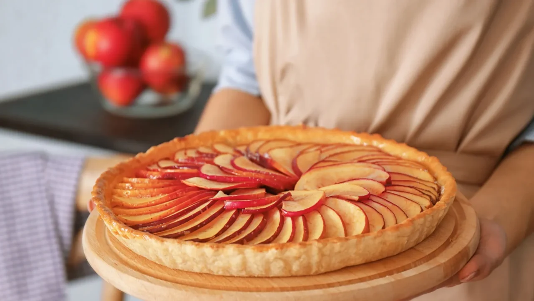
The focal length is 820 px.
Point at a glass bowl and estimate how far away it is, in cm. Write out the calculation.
Position in the image: (152, 96)
Edge pixels: (96, 96), (202, 82)
Apparent size = sqrt((202 - 96)**2 + (96 - 82)**2) = 107 px
Physical size ~ 15.4 cm
Depth = focal length * physical size / apparent size = 820 * 15.4 / 107 = 118.0 cm
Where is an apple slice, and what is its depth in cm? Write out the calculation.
Position in the image: (338, 175)
Edge pixels: (297, 182), (386, 172)
Apparent size = sqrt((386 - 297)**2 + (182 - 172)**2) = 90 px
Physical size ~ 7.5 cm
Depth = focal length * physical size / apparent size = 820 * 7.5 / 90 = 68.3 cm
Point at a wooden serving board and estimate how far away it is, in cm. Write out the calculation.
Position in the image: (278, 289)
Edge pixels: (102, 276), (465, 262)
Apparent size = sqrt((465 - 102)**2 + (276 - 262)**2) = 363 px
Physical size ~ 26.2 cm
Depth = focal length * physical size / apparent size = 820 * 26.2 / 363 = 59.2 cm
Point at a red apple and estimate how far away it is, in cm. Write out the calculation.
Position in the image: (164, 67)
Edge pixels: (157, 43), (171, 93)
Apparent size = sqrt((171 - 157)**2 + (93 - 43)**2) = 52 px
Physical size ~ 7.1 cm
Depth = focal length * physical size / apparent size = 820 * 7.1 / 52 = 112.0 cm
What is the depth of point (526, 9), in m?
0.702
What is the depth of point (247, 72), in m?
0.920
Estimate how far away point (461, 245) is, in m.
0.620
